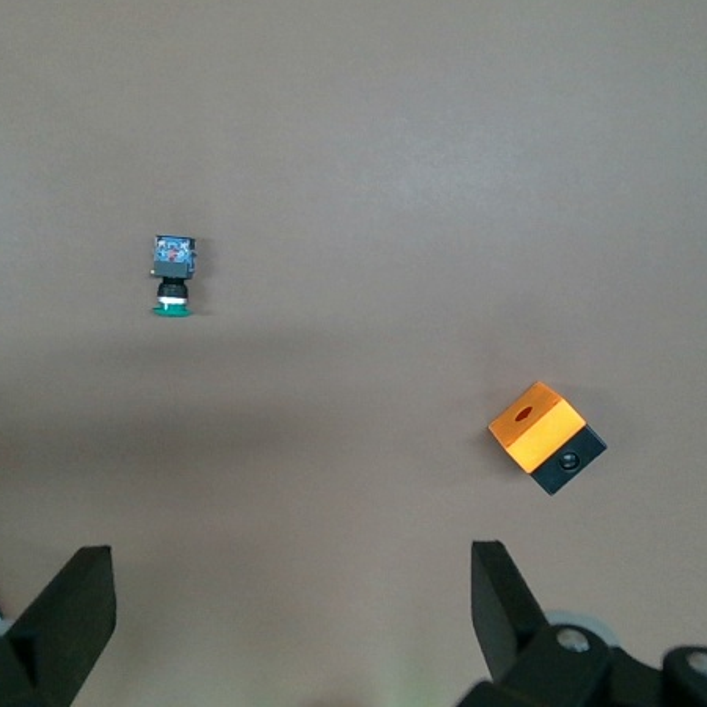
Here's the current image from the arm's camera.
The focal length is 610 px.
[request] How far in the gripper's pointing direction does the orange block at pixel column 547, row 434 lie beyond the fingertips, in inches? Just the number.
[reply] 15.3
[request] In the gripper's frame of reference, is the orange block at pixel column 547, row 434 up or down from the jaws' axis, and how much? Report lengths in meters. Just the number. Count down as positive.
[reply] +0.080
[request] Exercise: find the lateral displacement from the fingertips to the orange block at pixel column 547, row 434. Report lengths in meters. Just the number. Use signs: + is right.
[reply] +0.212
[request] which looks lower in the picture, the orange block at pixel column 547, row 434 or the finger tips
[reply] the finger tips
